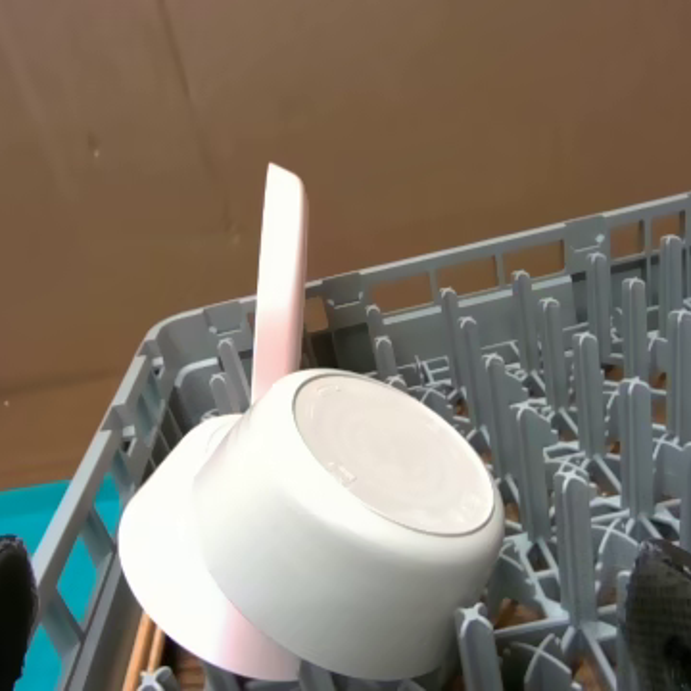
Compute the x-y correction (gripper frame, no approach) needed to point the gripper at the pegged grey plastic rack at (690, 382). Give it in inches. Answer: 7.7 to the right and 3.5 down
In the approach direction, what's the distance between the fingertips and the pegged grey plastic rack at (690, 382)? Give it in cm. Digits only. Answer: 22.7
